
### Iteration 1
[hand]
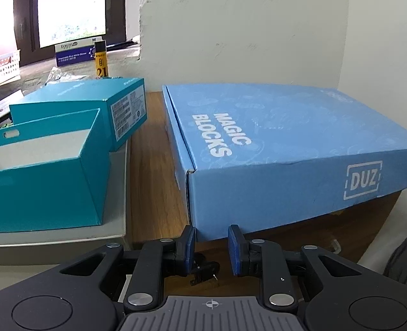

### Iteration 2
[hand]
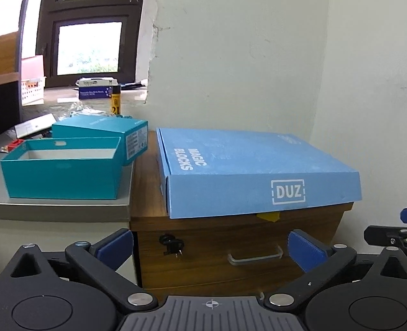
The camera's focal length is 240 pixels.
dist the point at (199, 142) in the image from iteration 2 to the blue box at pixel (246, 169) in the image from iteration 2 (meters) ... 0.128
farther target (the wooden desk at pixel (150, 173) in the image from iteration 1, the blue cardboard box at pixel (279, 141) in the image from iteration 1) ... wooden desk
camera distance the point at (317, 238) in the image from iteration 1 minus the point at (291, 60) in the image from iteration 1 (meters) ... -0.314
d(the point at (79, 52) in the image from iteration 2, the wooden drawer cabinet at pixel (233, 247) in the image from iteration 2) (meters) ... 1.569
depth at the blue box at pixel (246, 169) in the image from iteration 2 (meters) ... 0.318
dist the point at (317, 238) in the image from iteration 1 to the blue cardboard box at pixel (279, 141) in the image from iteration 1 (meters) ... 0.156
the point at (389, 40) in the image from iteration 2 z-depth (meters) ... 0.426
